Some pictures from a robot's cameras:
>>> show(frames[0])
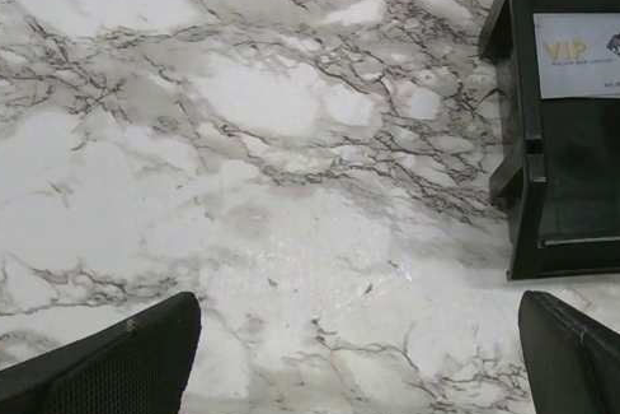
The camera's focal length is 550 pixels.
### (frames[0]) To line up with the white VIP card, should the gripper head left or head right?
right

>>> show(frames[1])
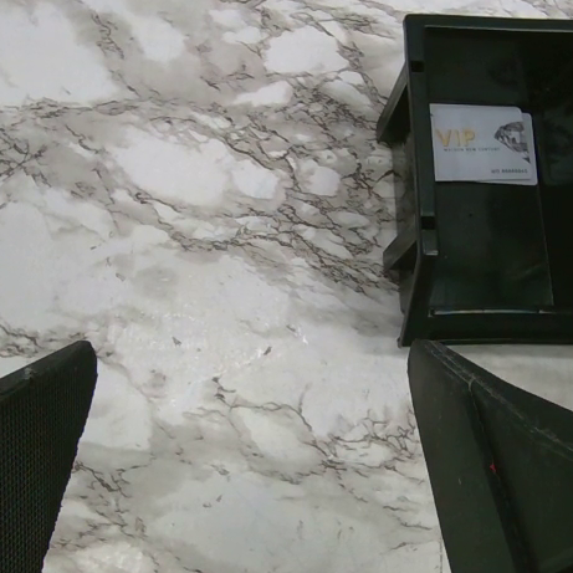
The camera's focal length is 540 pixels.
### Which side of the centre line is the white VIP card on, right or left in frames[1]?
right

